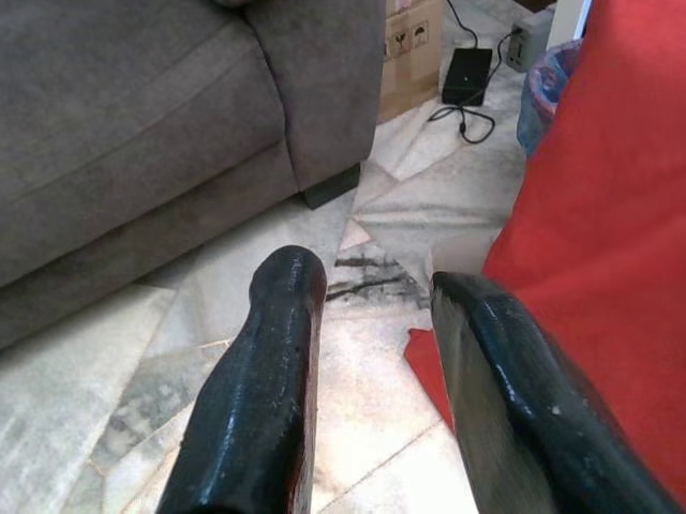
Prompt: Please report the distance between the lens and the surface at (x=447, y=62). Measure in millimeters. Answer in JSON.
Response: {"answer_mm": 1173}

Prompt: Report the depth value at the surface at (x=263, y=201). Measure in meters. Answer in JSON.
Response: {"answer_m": 0.788}

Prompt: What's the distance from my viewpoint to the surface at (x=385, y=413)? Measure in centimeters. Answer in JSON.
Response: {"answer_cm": 64.8}

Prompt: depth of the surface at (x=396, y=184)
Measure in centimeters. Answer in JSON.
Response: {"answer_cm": 92.4}

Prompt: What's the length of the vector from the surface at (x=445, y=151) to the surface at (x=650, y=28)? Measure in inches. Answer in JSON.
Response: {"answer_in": 25.9}

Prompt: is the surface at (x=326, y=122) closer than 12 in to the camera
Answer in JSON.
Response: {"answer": false}

